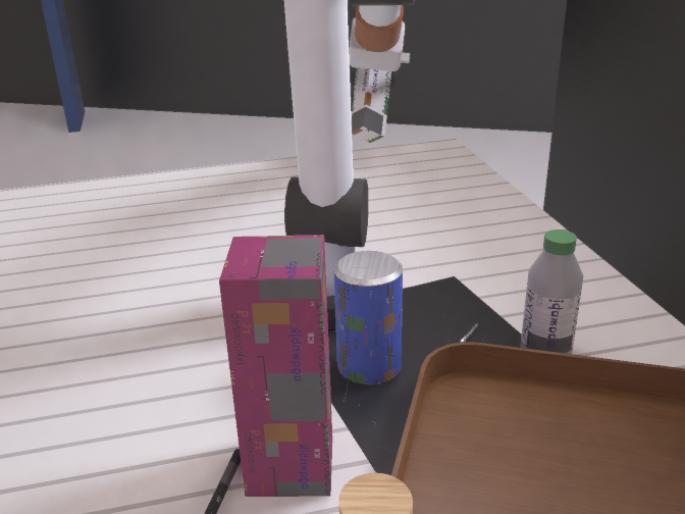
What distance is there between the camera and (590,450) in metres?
0.638

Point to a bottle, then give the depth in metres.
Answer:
[552,296], 0.711 metres

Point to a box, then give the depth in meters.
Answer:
[279,363], 0.538 meters

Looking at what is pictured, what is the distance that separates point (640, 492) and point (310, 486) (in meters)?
0.268

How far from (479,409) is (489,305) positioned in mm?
195

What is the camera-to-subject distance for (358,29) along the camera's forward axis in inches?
40.68

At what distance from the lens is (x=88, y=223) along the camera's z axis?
3.574 feet

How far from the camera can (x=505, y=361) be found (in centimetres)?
72.6

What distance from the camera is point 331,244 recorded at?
30.98 inches

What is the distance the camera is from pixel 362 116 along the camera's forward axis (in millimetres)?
1147

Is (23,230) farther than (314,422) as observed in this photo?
Yes

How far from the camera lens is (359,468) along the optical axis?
629 mm

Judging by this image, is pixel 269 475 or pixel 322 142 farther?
pixel 322 142

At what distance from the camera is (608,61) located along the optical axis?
4.047 feet

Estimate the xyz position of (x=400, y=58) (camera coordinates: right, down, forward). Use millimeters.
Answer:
(85, -295, 1082)

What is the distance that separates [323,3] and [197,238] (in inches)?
18.77

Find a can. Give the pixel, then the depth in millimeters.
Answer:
(368, 316), 687 millimeters

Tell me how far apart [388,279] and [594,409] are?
0.748 ft

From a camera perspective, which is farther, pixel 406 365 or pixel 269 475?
pixel 406 365

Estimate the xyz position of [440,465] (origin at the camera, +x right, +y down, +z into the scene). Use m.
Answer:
(0.084, 0.179, 0.626)
